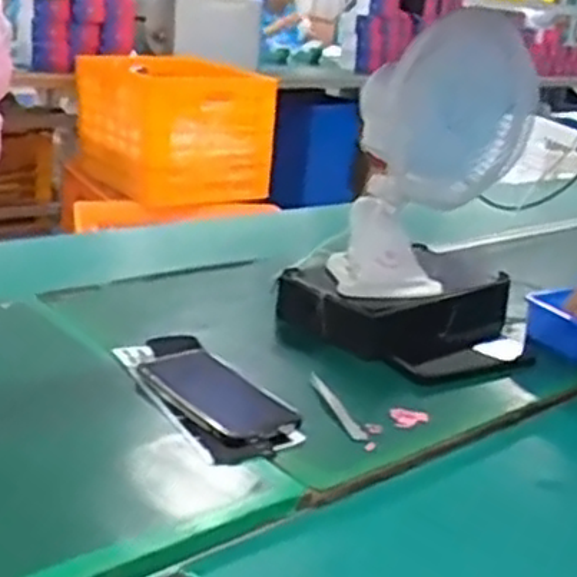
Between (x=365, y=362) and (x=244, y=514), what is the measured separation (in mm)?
314

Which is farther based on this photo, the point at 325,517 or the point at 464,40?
the point at 464,40

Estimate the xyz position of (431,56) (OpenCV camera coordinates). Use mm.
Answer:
(144, -234, 884)

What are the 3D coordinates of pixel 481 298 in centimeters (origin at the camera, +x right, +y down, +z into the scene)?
(23.2, 1.2, 106.0)

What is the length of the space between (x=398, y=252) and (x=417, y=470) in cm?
32.0

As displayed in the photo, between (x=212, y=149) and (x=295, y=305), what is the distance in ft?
6.30

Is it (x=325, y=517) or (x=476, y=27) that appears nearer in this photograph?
(x=325, y=517)

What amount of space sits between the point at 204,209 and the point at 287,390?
216.1cm

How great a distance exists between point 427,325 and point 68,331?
38.8 cm

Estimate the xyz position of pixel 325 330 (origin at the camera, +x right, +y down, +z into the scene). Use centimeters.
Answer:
(4.1, 4.5, 98.1)

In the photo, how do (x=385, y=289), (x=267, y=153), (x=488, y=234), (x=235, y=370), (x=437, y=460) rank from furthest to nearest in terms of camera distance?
1. (x=267, y=153)
2. (x=488, y=234)
3. (x=385, y=289)
4. (x=235, y=370)
5. (x=437, y=460)

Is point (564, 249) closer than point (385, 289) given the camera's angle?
No

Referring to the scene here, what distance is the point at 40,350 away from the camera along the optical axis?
94.5 cm

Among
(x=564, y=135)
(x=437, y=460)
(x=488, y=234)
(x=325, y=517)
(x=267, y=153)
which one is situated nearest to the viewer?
(x=325, y=517)

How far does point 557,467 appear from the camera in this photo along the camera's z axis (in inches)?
31.30

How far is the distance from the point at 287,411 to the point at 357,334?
18.3 centimetres

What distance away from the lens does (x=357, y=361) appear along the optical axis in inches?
37.72

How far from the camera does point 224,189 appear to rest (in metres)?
2.94

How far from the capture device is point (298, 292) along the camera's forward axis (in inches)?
39.94

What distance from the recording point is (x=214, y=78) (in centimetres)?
278.5

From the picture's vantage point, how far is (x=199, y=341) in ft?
3.10

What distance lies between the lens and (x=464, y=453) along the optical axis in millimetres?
792

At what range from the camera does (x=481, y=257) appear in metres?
1.50
